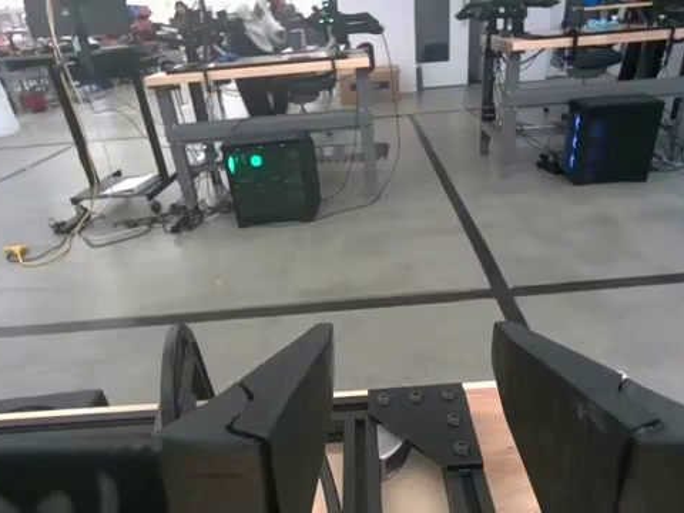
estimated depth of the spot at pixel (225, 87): 3.01 m
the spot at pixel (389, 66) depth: 5.17 m
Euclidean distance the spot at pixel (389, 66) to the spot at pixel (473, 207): 3.12 m
